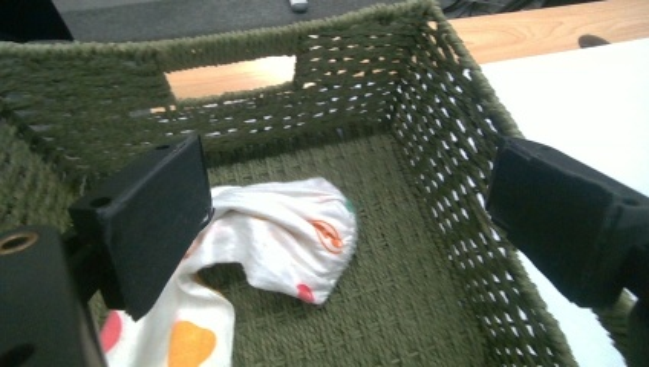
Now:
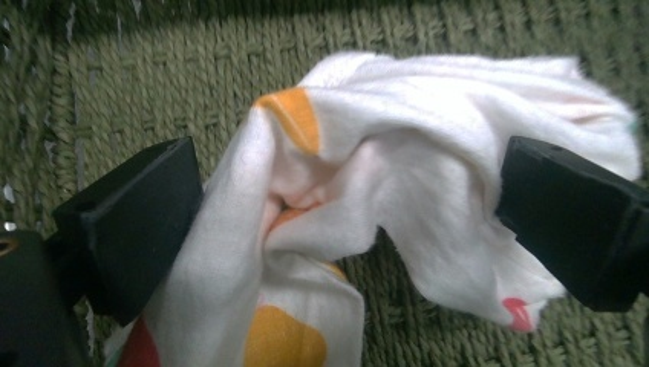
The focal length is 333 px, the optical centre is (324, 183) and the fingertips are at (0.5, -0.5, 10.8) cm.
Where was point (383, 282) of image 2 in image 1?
[253, 303]
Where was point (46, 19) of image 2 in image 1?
[71, 184]
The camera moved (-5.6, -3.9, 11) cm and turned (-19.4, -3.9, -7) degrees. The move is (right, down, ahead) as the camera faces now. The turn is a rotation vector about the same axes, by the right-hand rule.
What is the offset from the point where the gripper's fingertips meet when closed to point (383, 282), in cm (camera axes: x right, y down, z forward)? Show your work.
Same point in image 1: (253, 303)
Lens distortion: small
Corrected for the turn = (253, 303) rotated by (19.4, 3.9, 7) degrees = (273, 178)
Shift in x = 273 - 383 = -110 px
Pixels from centre = 273 - 324 = -51 px
Depth = (focal length * move right - pixels from centre * move ahead) / shift = (333 * (-5.6) - (-51) * 11) / (-110) = (-1864.8 - (-561)) / (-110) = -1303.8 / (-110) = 11.9 cm
Right of the camera = (x - centre x) * depth / focal length = (383 - 324) * 11.9 / 333 = 2.1 cm
Down from the camera = (y - centre y) * depth / focal length = (282 - 183) * 11.9 / 333 = 3.5 cm
From the fingertips = (right, down, depth) - fingertips = (2.1, 3.5, 11.9) - (0.5, -0.5, 10.8) = (1.6, 4.0, 1.1) cm
Would the fingertips close on that exact spot? no
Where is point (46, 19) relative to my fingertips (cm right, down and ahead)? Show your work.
Same point in image 1: (71, 184)
Lens distortion: small
Corrected for the turn = (71, 184) rotated by (19.4, 3.9, 7) degrees = (97, 39)
Shift in x = 97 - 46 = 51 px
Pixels from centre = 97 - 324 = -227 px
Depth = (focal length * move right - pixels from centre * move ahead) / shift = (333 * (-5.6) - (-227) * 11) / 51 = (-1864.8 - (-2497)) / 51 = 632.2 / 51 = 12.4 cm
Right of the camera = (x - centre x) * depth / focal length = (46 - 324) * 12.4 / 333 = -10.4 cm
Down from the camera = (y - centre y) * depth / focal length = (19 - 183) * 12.4 / 333 = -6.1 cm
From the fingertips = (right, down, depth) - fingertips = (-10.4, -6.1, 12.4) - (0.5, -0.5, 10.8) = (-10.9, -5.6, 1.6) cm
Would the fingertips close on that exact spot? no
